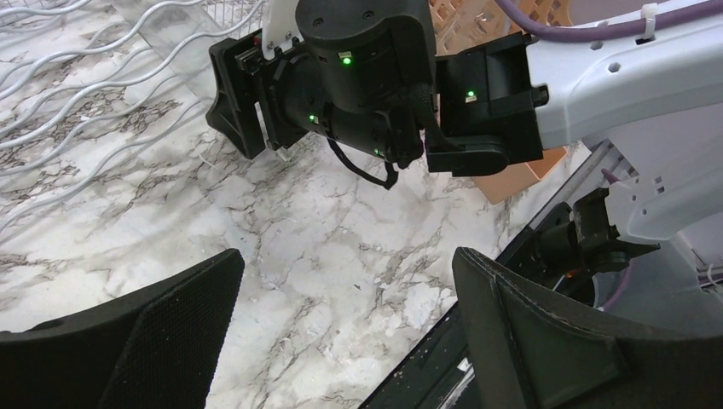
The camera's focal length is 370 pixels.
Q1. Between the spot at pixel (415, 142) and the spot at pixel (464, 244), how much farther out is the latter? Roughly is fine.
A1. About 23 centimeters.

Q2. Let me know the depth of the rack near (77, 94). Roughly is fine.
A2. About 37 centimeters.

Q3. Depth order question: does the spot at pixel (50, 185) come after the spot at pixel (136, 72) going away from the camera? (yes/no)
A3. No.

